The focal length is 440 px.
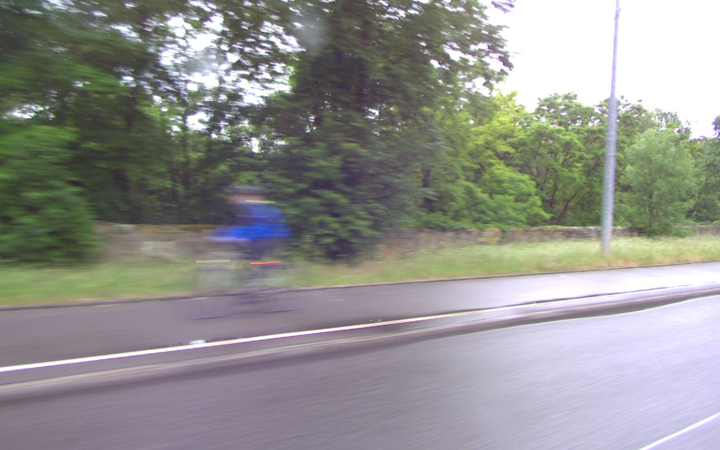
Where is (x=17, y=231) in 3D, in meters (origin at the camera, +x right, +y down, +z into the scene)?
(-6.95, 0.12, 8.53)

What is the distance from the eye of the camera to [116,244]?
11.0 metres

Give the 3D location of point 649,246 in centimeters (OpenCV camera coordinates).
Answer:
(1133, 83, 1780)

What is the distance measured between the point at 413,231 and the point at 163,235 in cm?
879

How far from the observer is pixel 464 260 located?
41.0 ft

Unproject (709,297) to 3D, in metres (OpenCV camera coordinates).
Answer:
(7.59, 1.51, 9.94)

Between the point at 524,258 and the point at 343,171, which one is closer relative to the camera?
the point at 343,171

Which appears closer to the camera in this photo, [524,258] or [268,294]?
[268,294]

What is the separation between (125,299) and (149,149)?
7.88 metres

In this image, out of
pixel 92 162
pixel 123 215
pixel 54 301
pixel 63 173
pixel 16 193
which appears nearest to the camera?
pixel 54 301

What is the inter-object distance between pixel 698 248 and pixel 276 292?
61.1 feet

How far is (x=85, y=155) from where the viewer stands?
11.9 meters

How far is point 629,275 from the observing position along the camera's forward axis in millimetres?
11962

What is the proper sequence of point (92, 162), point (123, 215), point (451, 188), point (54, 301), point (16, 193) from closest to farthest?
point (54, 301) → point (16, 193) → point (92, 162) → point (123, 215) → point (451, 188)

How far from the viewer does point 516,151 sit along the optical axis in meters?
33.2

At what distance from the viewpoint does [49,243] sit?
10195 millimetres

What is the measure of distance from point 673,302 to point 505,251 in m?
4.68

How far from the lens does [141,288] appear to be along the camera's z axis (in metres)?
7.06

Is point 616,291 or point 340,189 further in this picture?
point 340,189

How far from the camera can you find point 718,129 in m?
34.1

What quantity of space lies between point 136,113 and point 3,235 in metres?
6.33

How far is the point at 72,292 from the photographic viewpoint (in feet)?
21.2

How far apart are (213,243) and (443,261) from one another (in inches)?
253
